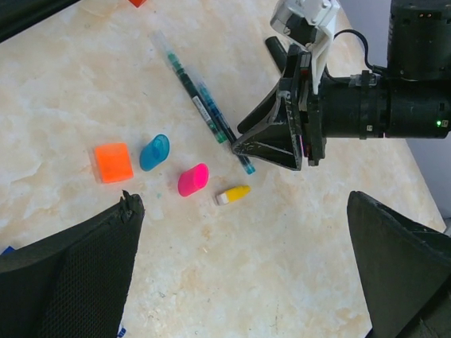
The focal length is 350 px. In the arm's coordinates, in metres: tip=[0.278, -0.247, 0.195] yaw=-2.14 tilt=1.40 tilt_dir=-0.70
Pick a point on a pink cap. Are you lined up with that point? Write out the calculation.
Pink cap: at (193, 180)
Spot straight below the gripper: (113, 262)
Gap right in the image: about 0.050 m
Gap up in the image: about 0.076 m
Image right, in the arm's axes = (cos(yaw), sin(yaw)) = (cos(-2.14), sin(-2.14)) = (-0.539, -0.842)
Image up, in the arm's axes = (-sin(yaw), cos(yaw)) = (0.842, -0.539)
Move = gap right * image right + gap up * image up = 0.050 * (-0.539, -0.842) + 0.076 * (0.842, -0.539) = (0.037, -0.083) m
Target = tip + move = (0.278, -0.247) + (0.037, -0.083) = (0.315, -0.330) m
Distance to move = sqrt(0.037^2 + (-0.083)^2) = 0.091 m
Lined up (within 0.02 m)? 0.091 >= 0.02, so no
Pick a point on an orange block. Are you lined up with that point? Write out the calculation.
Orange block: at (111, 153)
Spot straight below the gripper: (113, 262)
Gap right in the image: about -0.023 m
Gap up in the image: about 0.085 m
Image right, in the arm's axes = (cos(yaw), sin(yaw)) = (cos(-2.14), sin(-2.14)) = (-0.539, -0.842)
Image up, in the arm's axes = (-sin(yaw), cos(yaw)) = (0.842, -0.539)
Move = gap right * image right + gap up * image up = -0.023 * (-0.539, -0.842) + 0.085 * (0.842, -0.539) = (0.084, -0.026) m
Target = tip + move = (0.278, -0.247) + (0.084, -0.026) = (0.362, -0.273) m
Distance to move = sqrt(0.084^2 + (-0.026)^2) = 0.088 m
Lined up (within 0.02 m)? 0.088 >= 0.02, so no
